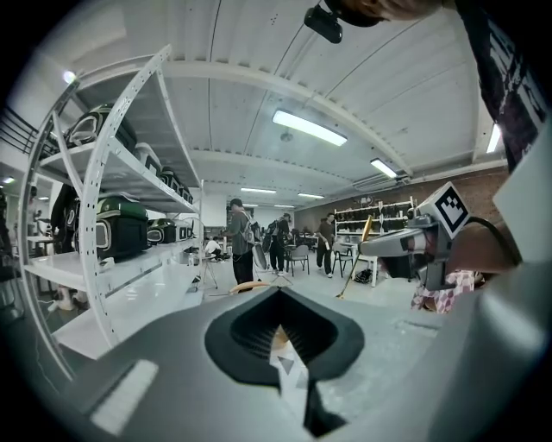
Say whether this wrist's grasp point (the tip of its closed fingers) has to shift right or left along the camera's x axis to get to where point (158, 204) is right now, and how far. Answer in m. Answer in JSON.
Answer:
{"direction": "left", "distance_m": 1.193}

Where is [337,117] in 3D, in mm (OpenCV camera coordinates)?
(833, -1435, 1416)

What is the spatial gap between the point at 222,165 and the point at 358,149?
3.292m

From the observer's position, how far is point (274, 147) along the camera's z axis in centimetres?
253.5

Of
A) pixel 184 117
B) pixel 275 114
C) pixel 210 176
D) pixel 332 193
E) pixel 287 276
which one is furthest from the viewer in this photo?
pixel 332 193

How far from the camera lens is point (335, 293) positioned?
204.6cm

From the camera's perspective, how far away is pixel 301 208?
490.7cm

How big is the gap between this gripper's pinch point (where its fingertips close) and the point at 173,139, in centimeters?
118.8

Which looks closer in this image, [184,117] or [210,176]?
[184,117]

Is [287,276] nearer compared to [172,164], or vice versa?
[172,164]

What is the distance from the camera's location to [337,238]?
4829 mm

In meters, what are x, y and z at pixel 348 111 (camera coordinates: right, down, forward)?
(1.043, -1.625, 1.437)

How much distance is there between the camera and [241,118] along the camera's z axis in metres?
1.702

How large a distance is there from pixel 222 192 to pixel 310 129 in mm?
4196

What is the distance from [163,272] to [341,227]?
521.0cm

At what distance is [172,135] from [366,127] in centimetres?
262.9

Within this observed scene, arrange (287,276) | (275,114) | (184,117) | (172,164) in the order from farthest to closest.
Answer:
(287,276)
(184,117)
(275,114)
(172,164)

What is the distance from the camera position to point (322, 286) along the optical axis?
2.369 m

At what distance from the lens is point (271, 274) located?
10.005ft

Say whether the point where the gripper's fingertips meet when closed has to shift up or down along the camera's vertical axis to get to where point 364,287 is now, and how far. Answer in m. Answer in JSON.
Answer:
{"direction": "down", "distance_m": 1.207}

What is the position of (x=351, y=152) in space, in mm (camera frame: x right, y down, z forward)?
(1678, -1575, 2507)

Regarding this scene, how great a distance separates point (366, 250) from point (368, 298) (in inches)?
92.91

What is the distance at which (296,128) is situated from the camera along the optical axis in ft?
4.914

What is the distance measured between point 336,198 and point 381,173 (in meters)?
1.798

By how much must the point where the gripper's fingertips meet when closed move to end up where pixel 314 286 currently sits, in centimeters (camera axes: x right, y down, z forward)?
(73.4, 122.3, 227.9)

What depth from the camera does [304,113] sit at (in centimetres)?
160.5
